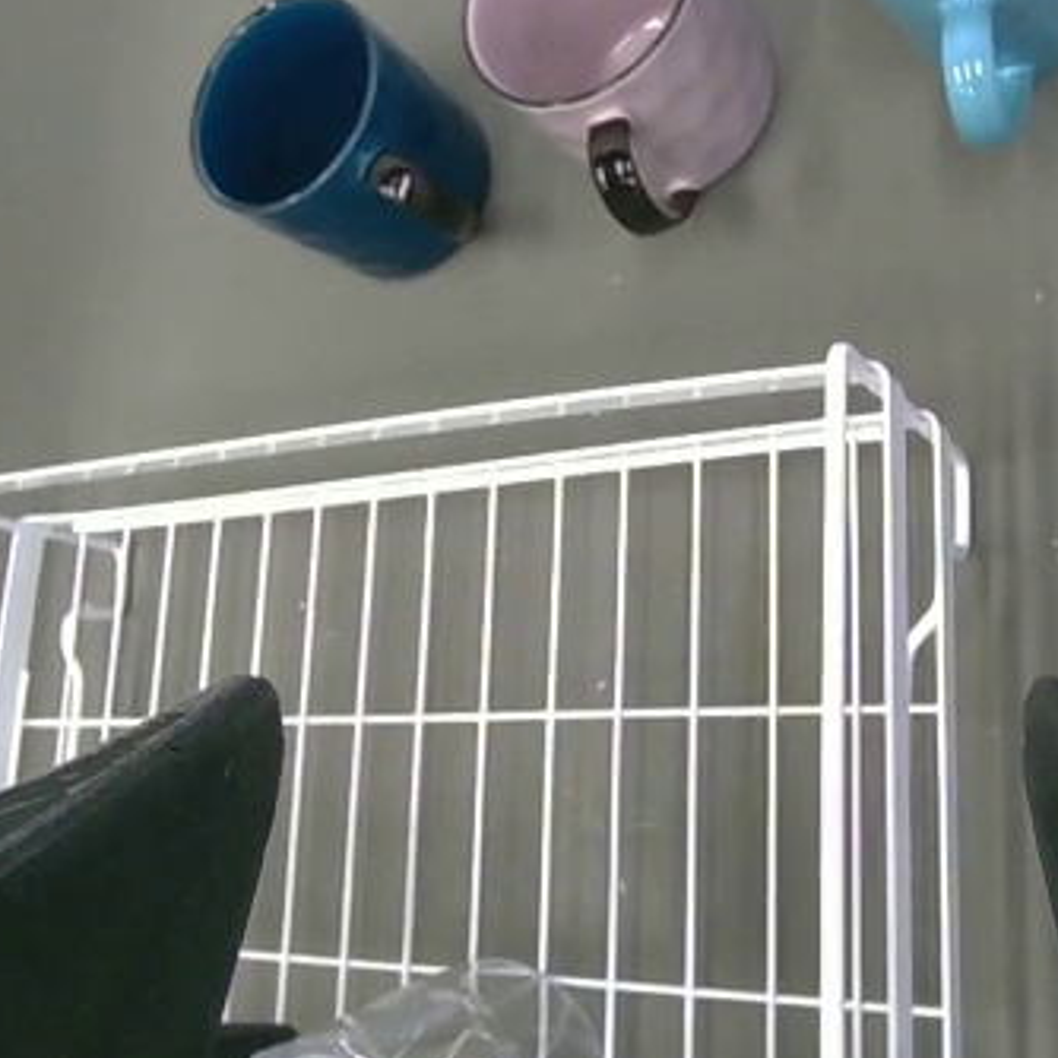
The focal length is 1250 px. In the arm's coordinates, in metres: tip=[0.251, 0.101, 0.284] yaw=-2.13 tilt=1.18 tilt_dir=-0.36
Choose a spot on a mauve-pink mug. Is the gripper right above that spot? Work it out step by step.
Mauve-pink mug: at (606, 23)
Spot straight below the gripper: (1029, 800)
Gap right in the image ≈ -0.136 m
Gap up in the image ≈ 0.301 m
Image right, in the arm's axes = (cos(yaw), sin(yaw)) = (cos(-2.13), sin(-2.13)) = (-0.531, -0.848)
Image up, in the arm's axes = (-sin(yaw), cos(yaw)) = (0.848, -0.531)
Move = gap right × image right + gap up × image up = -0.136 × (-0.531, -0.848) + 0.301 × (0.848, -0.531) = (0.327, -0.045) m
New position = tip + move = (0.251, 0.101) + (0.327, -0.045) = (0.578, 0.056) m
Length of the move = √(0.327² + (-0.045)²) = 0.330 m
Lined up (within 0.02 m)? 0.330 ≥ 0.02, so no
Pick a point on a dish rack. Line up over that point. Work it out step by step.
Dish rack: at (606, 650)
Spot straight below the gripper: (1029, 800)
Gap right in the image ≈ -0.149 m
Gap up in the image ≈ 0.057 m
Image right, in the arm's axes = (cos(yaw), sin(yaw)) = (cos(-2.13), sin(-2.13)) = (-0.531, -0.848)
Image up, in the arm's axes = (-sin(yaw), cos(yaw)) = (0.848, -0.531)
Move = gap right × image right + gap up × image up = -0.149 × (-0.531, -0.848) + 0.057 × (0.848, -0.531) = (0.127, 0.096) m
New position = tip + move = (0.251, 0.101) + (0.127, 0.096) = (0.378, 0.197) m
Length of the move = √(0.127² + 0.096²) = 0.159 m
Lined up before moving (within 0.02 m)? 0.159 ≥ 0.02, so no
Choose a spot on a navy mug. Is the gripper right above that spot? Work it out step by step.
Navy mug: at (381, 207)
Spot straight below the gripper: (1029, 800)
Gap right in the image ≈ -0.216 m
Gap up in the image ≈ 0.222 m
Image right, in the arm's axes = (cos(yaw), sin(yaw)) = (cos(-2.13), sin(-2.13)) = (-0.531, -0.848)
Image up, in the arm's axes = (-sin(yaw), cos(yaw)) = (0.848, -0.531)
Move = gap right × image right + gap up × image up = -0.216 × (-0.531, -0.848) + 0.222 × (0.848, -0.531) = (0.303, 0.065) m
New position = tip + move = (0.251, 0.101) + (0.303, 0.065) = (0.554, 0.166) m
Length of the move = √(0.303² + 0.065²) = 0.310 m
Lined up (within 0.02 m)? 0.310 ≥ 0.02, so no
